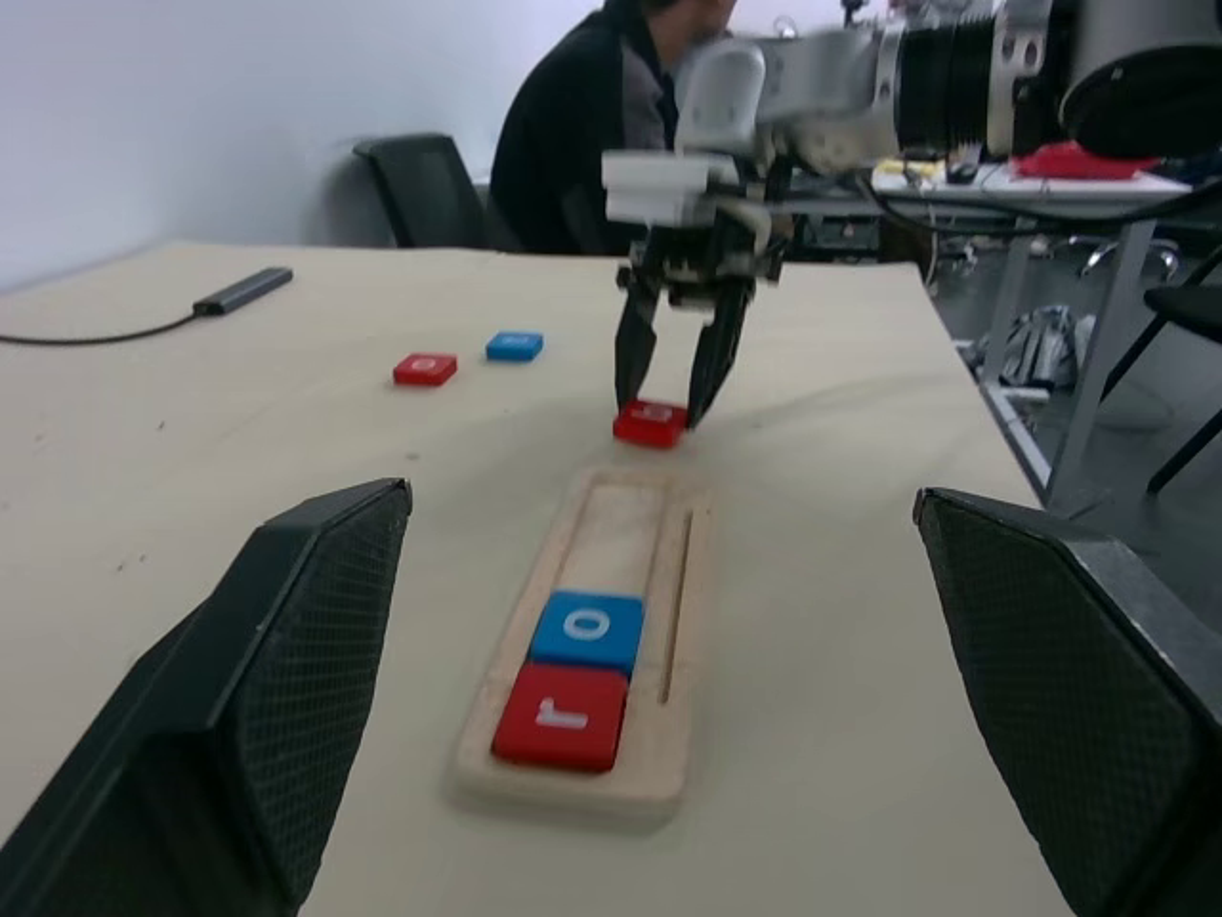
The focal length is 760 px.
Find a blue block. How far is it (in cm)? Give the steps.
Location: (510, 346)
Opposite edges: (486, 346), (541, 349)
Apparent size = √((541 − 486)² + (349 − 346)²) = 55 px
True size ≈ 3.8 cm
Distance from the camera = focal length × true size / apparent size = 760 × 3.8 / 55 = 52.5 cm
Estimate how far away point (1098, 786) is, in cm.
6.6
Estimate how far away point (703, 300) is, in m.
0.372
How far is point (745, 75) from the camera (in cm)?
33.9
